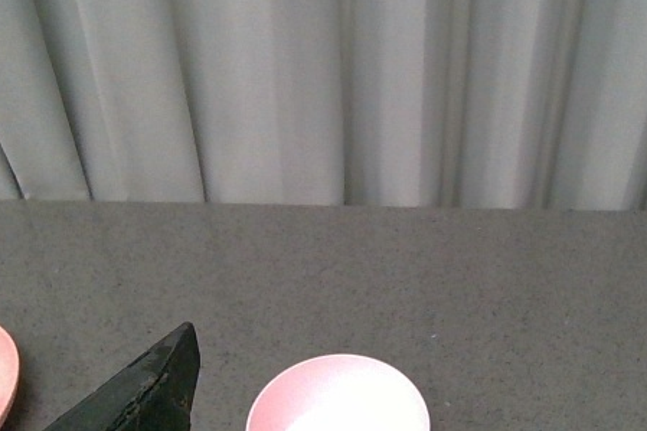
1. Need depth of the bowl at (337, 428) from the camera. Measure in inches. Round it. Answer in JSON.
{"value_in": 17}
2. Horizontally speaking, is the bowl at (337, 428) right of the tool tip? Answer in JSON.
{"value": false}
